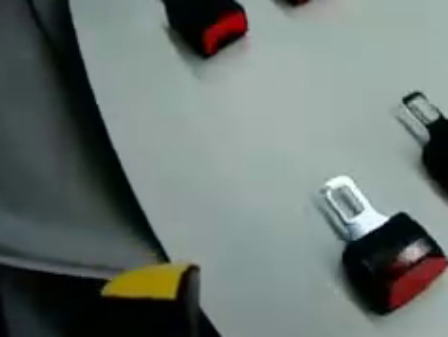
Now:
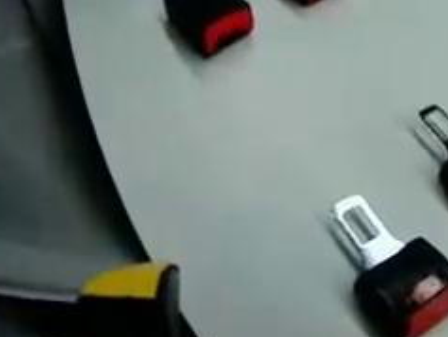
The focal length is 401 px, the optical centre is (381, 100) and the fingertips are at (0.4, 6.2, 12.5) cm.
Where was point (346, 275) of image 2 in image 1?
[335, 248]
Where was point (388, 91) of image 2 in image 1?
[374, 83]
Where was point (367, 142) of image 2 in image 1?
[354, 131]
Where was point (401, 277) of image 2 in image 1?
[384, 249]
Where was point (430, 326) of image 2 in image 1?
[412, 295]
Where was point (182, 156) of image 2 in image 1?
[186, 149]
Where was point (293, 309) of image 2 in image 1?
[286, 280]
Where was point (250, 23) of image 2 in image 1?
[245, 25]
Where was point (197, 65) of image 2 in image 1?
[197, 66]
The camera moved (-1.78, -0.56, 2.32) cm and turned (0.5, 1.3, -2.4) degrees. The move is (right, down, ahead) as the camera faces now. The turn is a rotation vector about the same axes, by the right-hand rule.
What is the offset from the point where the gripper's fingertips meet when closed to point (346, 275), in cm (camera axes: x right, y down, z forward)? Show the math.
Same point in image 1: (335, 248)
Lens distortion: noticeable, but triangulation still works here
Without the rotation = (335, 248) rotated by (-0.5, -1.3, 2.4) degrees = (319, 250)
Disparity in x = 319 - 346 = -27 px
Pixels from centre = 319 - 381 = -62 px
Depth = (focal length * move right - pixels from centre * move ahead) / disparity = (401 * (-1.78) - (-62) * 2.32) / (-27) = (-713.78 - (-143.84)) / (-27) = -569.94 / (-27) = 21.1 cm
Right of the camera: about -1.9 cm
Down from the camera: about 9.9 cm
From the fingertips = (right, down, depth) - fingertips = (-1.9, 9.9, 21.1) - (0.4, 6.2, 12.5) = (-2.3, 3.7, 8.6) cm
Between the fingers? no
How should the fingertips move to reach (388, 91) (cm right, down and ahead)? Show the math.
Same point in image 1: (374, 83)
Lens distortion: small
Without the rotation = (374, 83) rotated by (-0.5, -1.3, 2.4) degrees = (366, 86)
Disparity in x = 366 - 388 = -22 px
Pixels from centre = 366 - 381 = -15 px
Depth = (focal length * move right - pixels from centre * move ahead) / disparity = (401 * (-1.78) - (-15) * 2.32) / (-22) = (-713.78 - (-34.8)) / (-22) = -678.98 / (-22) = 30.9 cm
Right of the camera = (x - centre x) * depth / focal length = (388 - 381) * 30.9 / 401 = 0.5 cm
Down from the camera = (y - centre y) * depth / focal length = (91 - 100) * 30.9 / 401 = -0.7 cm
From the fingertips = (right, down, depth) - fingertips = (0.5, -0.7, 30.9) - (0.4, 6.2, 12.5) = (0.1, -6.9, 18.4) cm
Between the fingers? no
